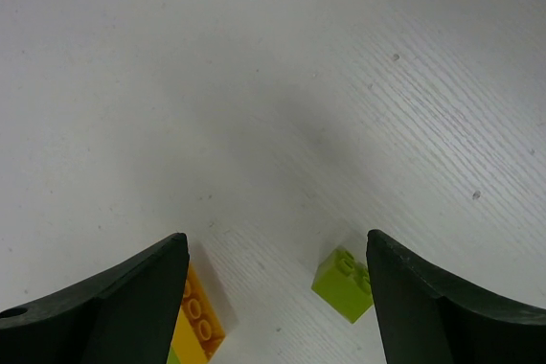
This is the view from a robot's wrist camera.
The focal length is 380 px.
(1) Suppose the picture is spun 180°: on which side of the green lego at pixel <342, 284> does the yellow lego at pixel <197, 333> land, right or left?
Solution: right
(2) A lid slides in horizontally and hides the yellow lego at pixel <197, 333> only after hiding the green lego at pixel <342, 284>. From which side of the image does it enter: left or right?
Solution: right
